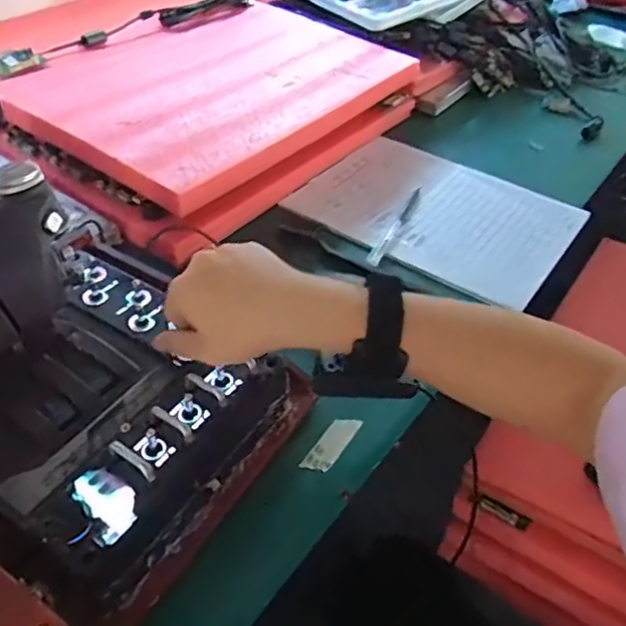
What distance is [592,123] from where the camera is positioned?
809 millimetres

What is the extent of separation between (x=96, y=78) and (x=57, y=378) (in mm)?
422

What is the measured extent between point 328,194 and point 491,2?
0.560 m

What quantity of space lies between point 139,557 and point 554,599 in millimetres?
422

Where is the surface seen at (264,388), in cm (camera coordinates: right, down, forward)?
(-3.3, 5.2, 44.2)

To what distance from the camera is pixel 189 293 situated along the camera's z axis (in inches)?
15.82

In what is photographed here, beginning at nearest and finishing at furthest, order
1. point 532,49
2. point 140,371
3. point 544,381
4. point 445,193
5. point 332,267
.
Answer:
point 544,381, point 140,371, point 332,267, point 445,193, point 532,49

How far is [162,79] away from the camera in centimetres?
71.1

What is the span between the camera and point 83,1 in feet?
2.991

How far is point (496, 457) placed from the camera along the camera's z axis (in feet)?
1.893

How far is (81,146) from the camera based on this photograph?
61.1 centimetres

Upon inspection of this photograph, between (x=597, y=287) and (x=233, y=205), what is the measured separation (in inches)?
22.02

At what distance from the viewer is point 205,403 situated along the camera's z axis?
0.414 m

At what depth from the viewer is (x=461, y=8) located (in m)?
0.907

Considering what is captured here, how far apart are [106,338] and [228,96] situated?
360 millimetres

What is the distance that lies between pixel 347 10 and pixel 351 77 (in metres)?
0.176

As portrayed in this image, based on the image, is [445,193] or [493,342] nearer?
[493,342]

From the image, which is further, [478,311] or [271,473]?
[271,473]

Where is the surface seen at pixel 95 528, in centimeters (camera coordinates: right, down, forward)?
(-12.0, 11.9, 36.2)

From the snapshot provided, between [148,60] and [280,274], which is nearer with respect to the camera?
[280,274]

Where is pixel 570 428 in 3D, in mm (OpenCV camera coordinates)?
(159, 71, 385)

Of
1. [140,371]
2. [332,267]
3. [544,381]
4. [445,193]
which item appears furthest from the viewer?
[445,193]

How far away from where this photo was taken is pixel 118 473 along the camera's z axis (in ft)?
1.270
